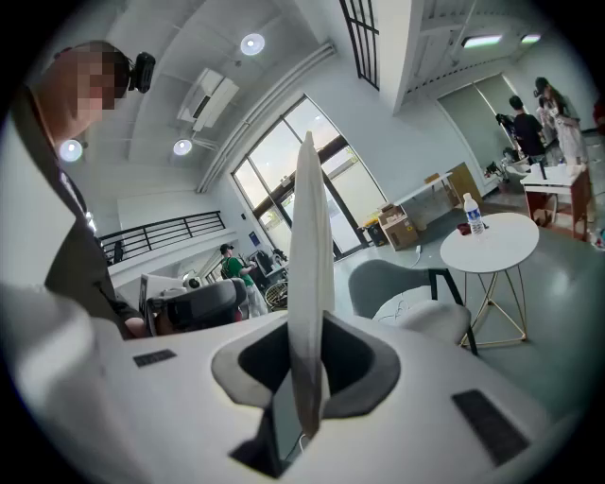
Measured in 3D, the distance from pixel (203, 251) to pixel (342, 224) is 3.88 meters.
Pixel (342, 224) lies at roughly 3.48 meters from the camera.
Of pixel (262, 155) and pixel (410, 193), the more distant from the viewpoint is pixel (262, 155).
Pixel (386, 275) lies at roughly 0.70 meters from the camera.
